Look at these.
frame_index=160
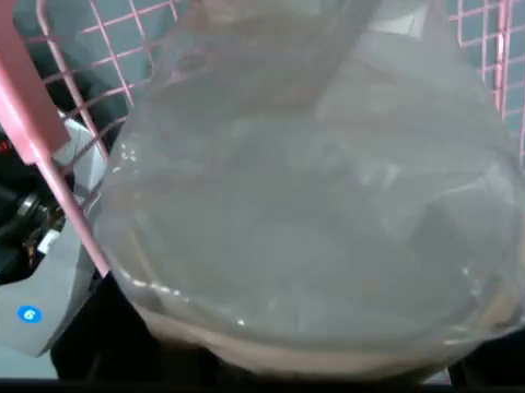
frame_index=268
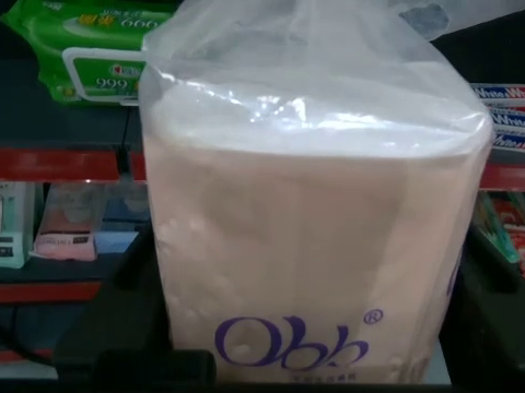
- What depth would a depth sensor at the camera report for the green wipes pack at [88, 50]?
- Somewhere near 35.9 centimetres.
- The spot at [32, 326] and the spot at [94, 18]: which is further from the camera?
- The spot at [32, 326] is deeper.
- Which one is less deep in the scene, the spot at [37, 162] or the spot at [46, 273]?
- The spot at [37, 162] is closest.
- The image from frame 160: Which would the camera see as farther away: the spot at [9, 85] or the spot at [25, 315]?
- The spot at [25, 315] is the more distant one.
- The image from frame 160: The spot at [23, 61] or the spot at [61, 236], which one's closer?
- The spot at [23, 61].
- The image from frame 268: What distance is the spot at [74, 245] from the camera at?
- That's 73.7 centimetres.
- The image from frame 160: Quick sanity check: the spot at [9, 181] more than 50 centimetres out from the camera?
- Yes.
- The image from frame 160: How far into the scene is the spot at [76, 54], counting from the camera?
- Looks like 80.5 centimetres.
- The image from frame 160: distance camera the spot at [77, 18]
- Roughly 79.0 centimetres from the viewpoint.
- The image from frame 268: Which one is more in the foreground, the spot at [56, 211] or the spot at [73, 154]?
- The spot at [73, 154] is closer.
